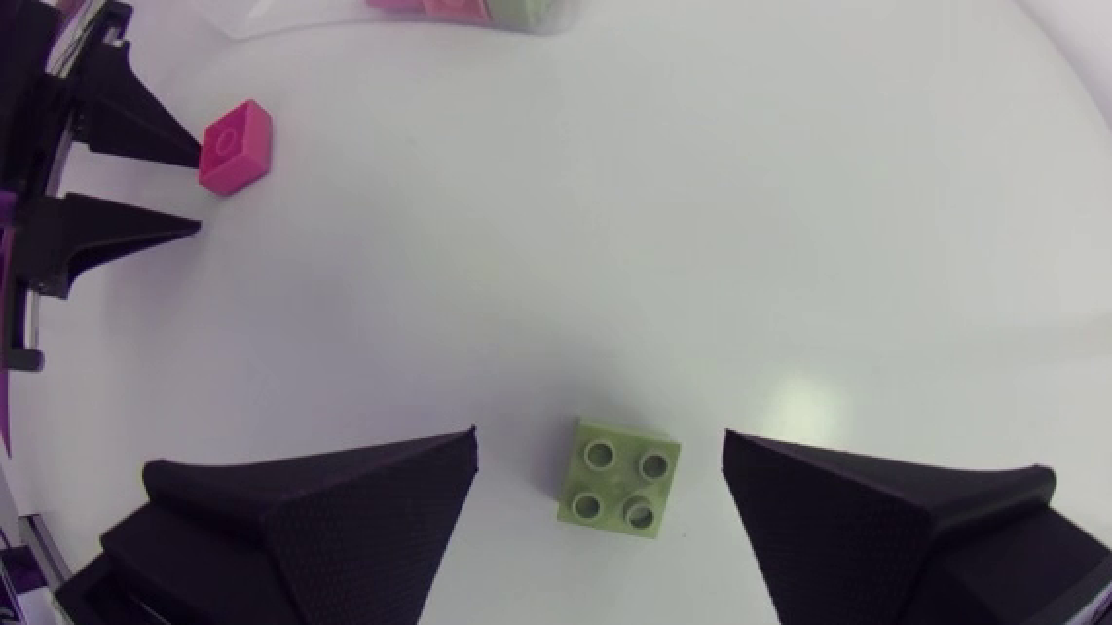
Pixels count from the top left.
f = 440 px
How wide does the green brick near (630, 493) measure? Measure in millimetres. Reply in plain English.

Around 31 millimetres, I'd say.

Estimate the real-world distance between the pink brick near (244, 164) and the green brick near (630, 493). Measure in millimetres. Reply in plain English.

They're about 204 millimetres apart.

What's the depth to the pink brick near (244, 164)? Measure in millimetres. Reply in plain English.

The camera is 134 millimetres from the pink brick near (244, 164).

